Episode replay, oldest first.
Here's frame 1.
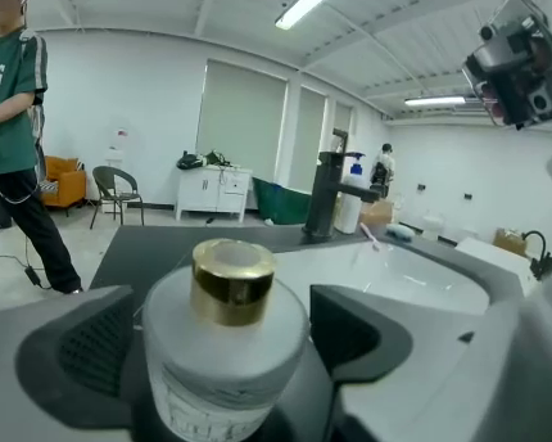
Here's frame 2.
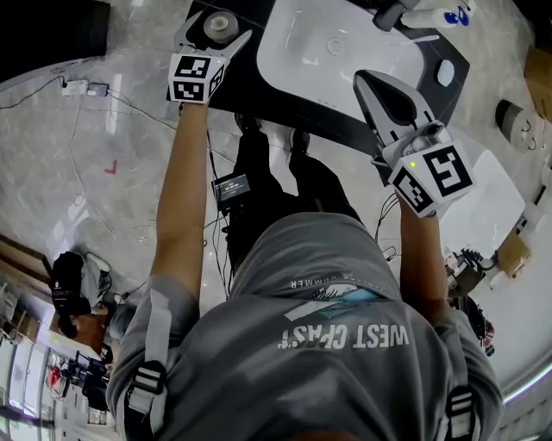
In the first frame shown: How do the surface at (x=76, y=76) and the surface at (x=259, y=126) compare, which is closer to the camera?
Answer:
the surface at (x=76, y=76)
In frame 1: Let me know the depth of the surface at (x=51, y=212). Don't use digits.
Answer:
one hundred thirty-five centimetres
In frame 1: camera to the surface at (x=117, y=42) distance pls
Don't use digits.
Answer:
one hundred forty centimetres
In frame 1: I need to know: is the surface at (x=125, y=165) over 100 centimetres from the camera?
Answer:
yes
